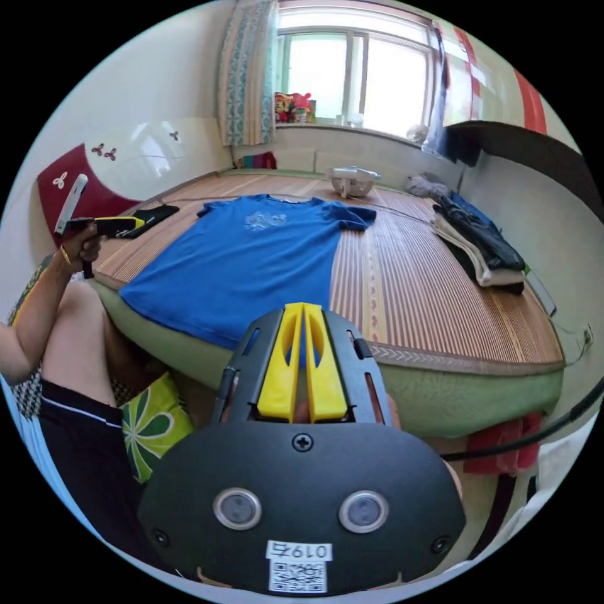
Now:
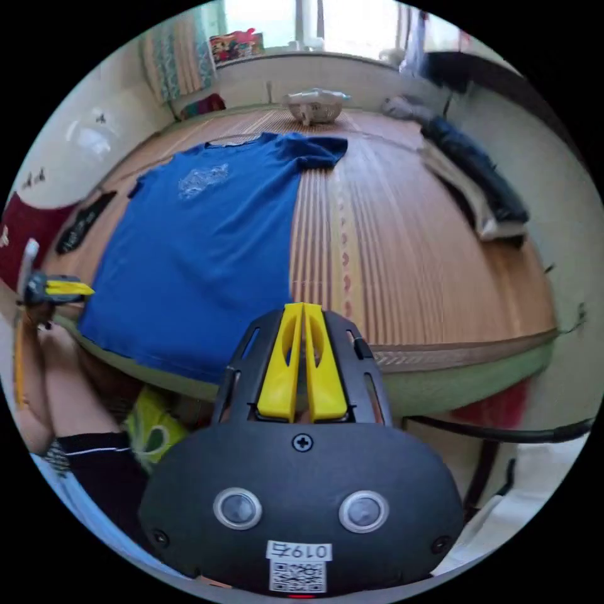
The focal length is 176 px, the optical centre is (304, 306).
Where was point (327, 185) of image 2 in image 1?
[360, 243]
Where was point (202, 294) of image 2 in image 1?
[263, 294]
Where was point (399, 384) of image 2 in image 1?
[412, 381]
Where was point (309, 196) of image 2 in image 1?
[347, 248]
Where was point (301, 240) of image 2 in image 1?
[341, 274]
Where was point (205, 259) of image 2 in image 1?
[267, 273]
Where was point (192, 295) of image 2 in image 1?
[253, 293]
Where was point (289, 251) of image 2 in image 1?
[332, 280]
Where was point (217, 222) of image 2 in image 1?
[278, 252]
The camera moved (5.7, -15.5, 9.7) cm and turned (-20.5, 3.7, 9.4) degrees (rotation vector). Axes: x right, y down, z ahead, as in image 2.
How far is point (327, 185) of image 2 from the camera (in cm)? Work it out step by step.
In image 1: (360, 243)
Lens distortion: too large to triangulate
Depth by eye ≈ 47.5 cm
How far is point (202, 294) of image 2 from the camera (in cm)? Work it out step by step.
In image 1: (263, 294)
Lens distortion: too large to triangulate
Depth by eye ≈ 35.4 cm
